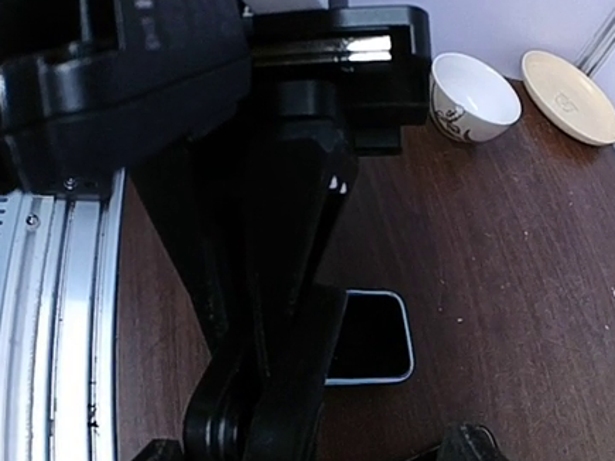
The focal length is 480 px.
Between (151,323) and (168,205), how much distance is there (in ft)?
0.81

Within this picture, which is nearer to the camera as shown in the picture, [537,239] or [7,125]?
[7,125]

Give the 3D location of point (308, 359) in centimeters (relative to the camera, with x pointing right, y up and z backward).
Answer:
(0.0, -3.1, -11.3)

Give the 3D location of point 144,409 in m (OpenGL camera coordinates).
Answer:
(-0.111, -0.124, -0.303)

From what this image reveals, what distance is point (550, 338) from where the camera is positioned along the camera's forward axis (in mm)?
426

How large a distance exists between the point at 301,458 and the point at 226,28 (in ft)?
0.27

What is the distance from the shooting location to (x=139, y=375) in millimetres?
314

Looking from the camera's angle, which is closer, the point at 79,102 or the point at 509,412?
the point at 79,102

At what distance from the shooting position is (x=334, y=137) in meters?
0.11

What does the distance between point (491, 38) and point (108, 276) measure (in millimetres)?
643

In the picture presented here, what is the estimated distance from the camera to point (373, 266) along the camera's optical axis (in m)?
0.42

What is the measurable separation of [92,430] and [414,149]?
0.41 meters

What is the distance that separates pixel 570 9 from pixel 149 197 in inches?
30.32

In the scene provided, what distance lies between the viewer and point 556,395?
1.287ft

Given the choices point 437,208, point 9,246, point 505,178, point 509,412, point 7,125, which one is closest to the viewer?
point 7,125

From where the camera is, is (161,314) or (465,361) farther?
(465,361)

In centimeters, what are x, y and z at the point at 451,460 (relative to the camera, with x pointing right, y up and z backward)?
(2.8, -4.5, -8.4)

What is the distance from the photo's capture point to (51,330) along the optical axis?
310mm

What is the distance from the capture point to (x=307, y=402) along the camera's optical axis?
0.10 meters

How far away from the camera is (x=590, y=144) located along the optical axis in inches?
25.09

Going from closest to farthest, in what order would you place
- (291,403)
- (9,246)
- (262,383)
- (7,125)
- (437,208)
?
(7,125), (291,403), (262,383), (9,246), (437,208)

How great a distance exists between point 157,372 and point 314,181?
0.26 metres

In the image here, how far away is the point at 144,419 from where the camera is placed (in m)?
0.30
